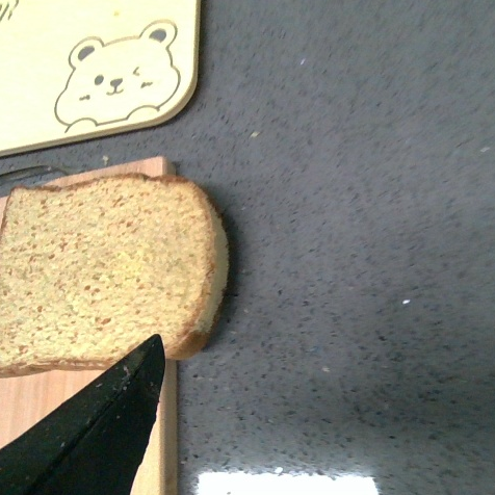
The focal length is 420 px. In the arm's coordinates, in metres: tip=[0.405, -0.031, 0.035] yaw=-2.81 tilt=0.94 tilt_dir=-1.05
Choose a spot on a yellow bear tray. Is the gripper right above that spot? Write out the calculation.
Yellow bear tray: at (60, 71)
Where the gripper would land: (366, 387)
Gap right in the image ≈ -0.229 m
Gap up in the image ≈ 0.244 m
Image right, in the arm's axes = (cos(yaw), sin(yaw)) = (cos(-2.81), sin(-2.81)) = (-0.946, -0.326)
Image up, in the arm's axes = (-sin(yaw), cos(yaw)) = (0.326, -0.946)
Move = gap right · image right + gap up · image up = -0.229 · (-0.946, -0.326) + 0.244 · (0.326, -0.946) = (0.296, -0.156) m
New position = tip + move = (0.405, -0.031) + (0.296, -0.156) = (0.701, -0.187) m
Length of the move = √(0.296² + (-0.156)²) = 0.335 m
Lined up (within 0.02 m)? 0.335 ≥ 0.02, so no
